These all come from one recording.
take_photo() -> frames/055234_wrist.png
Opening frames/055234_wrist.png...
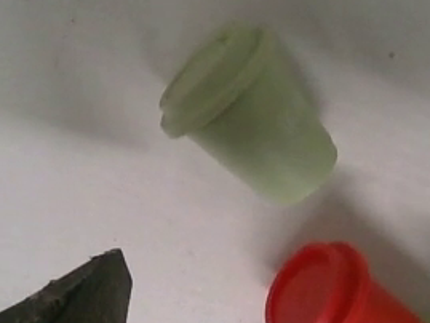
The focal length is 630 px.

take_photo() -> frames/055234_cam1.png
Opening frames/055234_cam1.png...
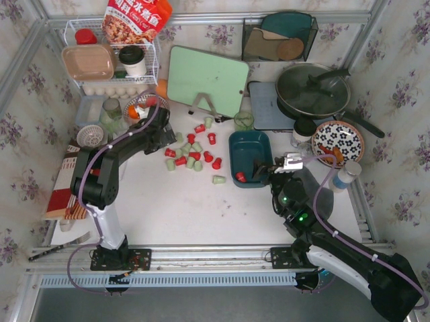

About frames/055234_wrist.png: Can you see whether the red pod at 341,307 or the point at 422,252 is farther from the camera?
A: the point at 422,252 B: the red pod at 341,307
A: the point at 422,252
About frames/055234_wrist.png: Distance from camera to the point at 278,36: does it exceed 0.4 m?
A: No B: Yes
A: No
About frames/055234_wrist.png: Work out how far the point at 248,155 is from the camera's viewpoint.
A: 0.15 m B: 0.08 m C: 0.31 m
A: 0.15 m
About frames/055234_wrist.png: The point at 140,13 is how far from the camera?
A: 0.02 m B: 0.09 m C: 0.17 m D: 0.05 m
C: 0.17 m
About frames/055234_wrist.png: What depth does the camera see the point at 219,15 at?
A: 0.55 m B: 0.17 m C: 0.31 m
B: 0.17 m
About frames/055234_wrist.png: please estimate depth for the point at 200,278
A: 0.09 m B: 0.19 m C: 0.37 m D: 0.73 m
B: 0.19 m
